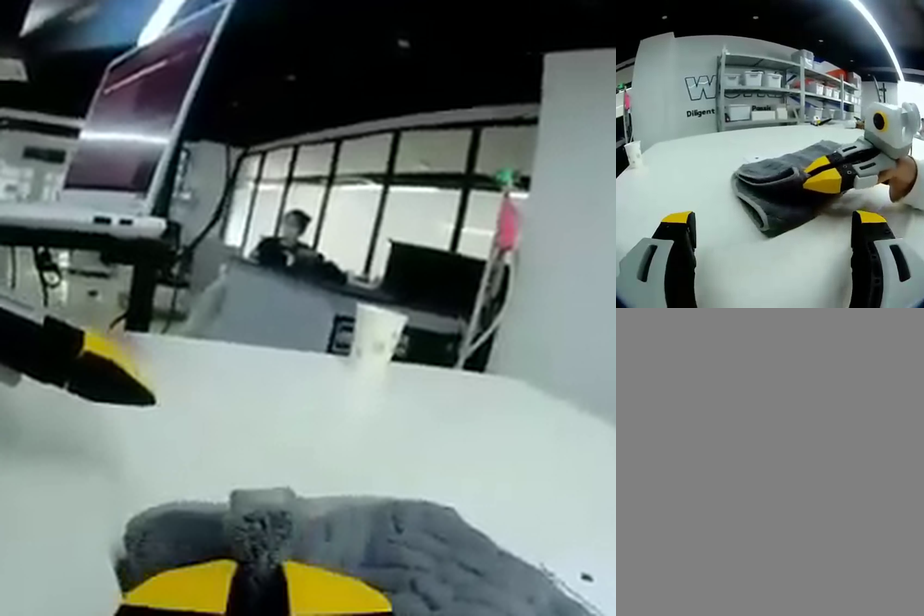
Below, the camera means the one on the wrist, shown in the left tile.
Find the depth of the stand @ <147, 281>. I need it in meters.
0.577
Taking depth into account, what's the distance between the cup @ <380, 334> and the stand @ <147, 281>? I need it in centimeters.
31.5
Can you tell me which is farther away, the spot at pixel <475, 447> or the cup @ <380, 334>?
cup @ <380, 334>
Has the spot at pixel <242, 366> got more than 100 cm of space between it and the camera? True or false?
False
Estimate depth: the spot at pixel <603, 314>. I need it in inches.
83.8
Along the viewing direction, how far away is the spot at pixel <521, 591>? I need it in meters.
0.147
